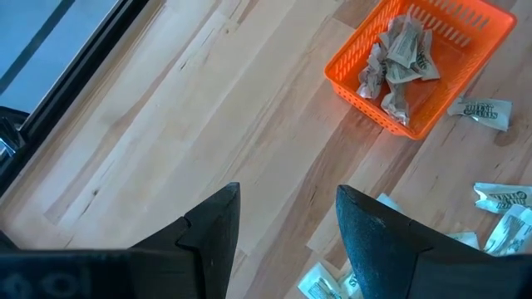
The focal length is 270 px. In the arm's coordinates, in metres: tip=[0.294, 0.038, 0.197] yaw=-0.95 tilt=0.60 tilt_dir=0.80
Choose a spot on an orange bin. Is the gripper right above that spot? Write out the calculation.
Orange bin: at (471, 26)
Where the gripper would land: (299, 211)
Offset right in the image ≈ 0.185 m
Offset up in the image ≈ 0.187 m
Image right, in the arm's axes = (cos(yaw), sin(yaw)) = (cos(-0.95), sin(-0.95)) = (0.582, -0.813)
Image up, in the arm's axes = (-sin(yaw), cos(yaw)) = (0.813, 0.582)
Move = offset right × image right + offset up × image up = 0.185 × (0.582, -0.813) + 0.187 × (0.813, 0.582) = (0.260, -0.042) m
New position = tip + move = (0.294, 0.038) + (0.260, -0.042) = (0.554, -0.004) m
Distance to move = √(0.260² + (-0.042)²) = 0.263 m
Lined up (within 0.02 m)? 0.263 ≥ 0.02, so no
